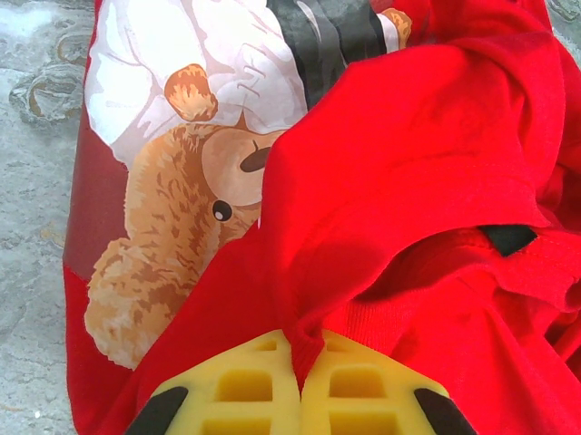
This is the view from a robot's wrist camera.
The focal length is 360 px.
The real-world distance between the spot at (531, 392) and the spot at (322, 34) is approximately 7.3 in.
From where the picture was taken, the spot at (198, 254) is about 5.9 in away.
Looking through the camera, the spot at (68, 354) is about 5.4 in away.
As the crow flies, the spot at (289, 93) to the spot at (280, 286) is 4.3 in.
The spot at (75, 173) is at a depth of 5.7 in.
